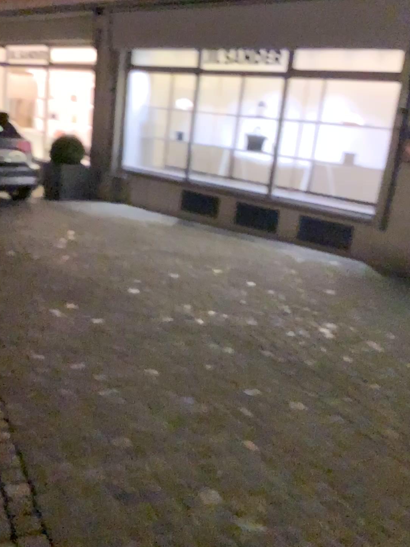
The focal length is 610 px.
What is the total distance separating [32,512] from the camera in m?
2.13

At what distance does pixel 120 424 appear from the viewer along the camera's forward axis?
2824mm

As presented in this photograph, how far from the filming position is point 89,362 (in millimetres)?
3540

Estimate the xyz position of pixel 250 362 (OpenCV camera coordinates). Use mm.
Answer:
(283, 555, 3761)

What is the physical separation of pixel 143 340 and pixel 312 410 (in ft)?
4.27

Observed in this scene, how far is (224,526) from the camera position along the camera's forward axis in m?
2.16

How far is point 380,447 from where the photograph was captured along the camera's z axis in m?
2.83

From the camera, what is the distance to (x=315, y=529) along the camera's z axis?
2.17m

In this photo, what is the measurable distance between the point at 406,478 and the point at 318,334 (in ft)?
6.19

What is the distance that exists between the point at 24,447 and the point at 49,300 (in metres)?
2.18

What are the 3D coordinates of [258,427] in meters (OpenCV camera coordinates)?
(0.26, 0.75, 2.93)

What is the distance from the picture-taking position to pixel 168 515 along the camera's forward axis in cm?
219

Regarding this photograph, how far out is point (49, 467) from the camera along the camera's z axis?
2419 mm

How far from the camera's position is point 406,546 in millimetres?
2125

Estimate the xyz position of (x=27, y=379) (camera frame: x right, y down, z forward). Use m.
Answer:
(-0.95, 0.57, 3.23)
